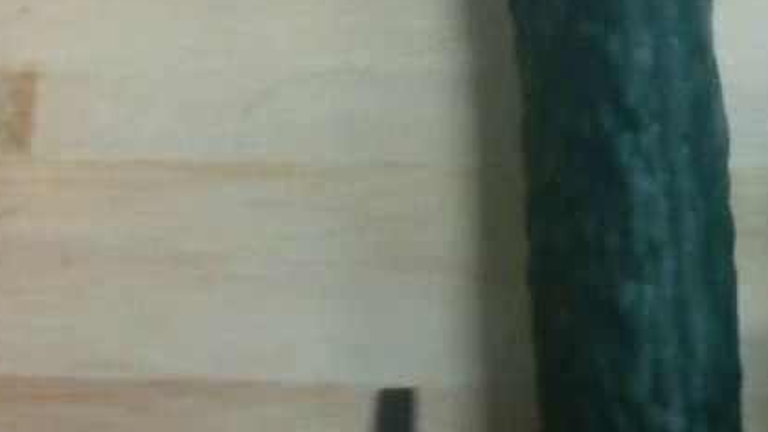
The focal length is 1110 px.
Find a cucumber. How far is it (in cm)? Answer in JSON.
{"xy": [632, 276], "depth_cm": 18.1}
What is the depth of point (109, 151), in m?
0.242
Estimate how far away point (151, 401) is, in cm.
22.4
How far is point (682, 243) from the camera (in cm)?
18.3
